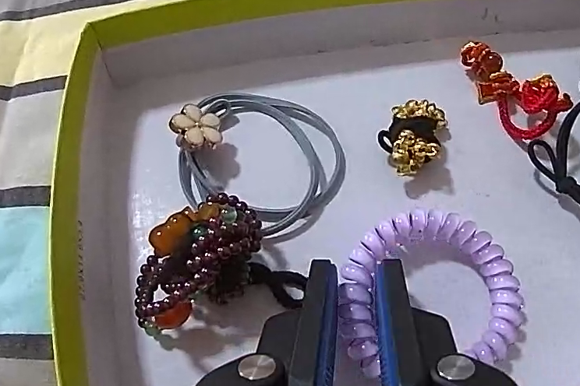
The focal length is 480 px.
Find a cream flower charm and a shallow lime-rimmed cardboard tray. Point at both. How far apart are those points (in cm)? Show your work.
Cream flower charm: pixel (198, 127), depth ≈ 14.0 cm
Shallow lime-rimmed cardboard tray: pixel (120, 42), depth ≈ 14.9 cm
Gap across the image ≈ 4.6 cm
Depth gap = 14.9 - 14.0 = 0.9 cm
Straight-line distance = √(gap across the image² + depth gap²) = √(4.6² + 0.9²) = 4.7 cm
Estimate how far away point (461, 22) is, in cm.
19.1
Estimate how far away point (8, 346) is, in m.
0.105
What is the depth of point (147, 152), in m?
0.150
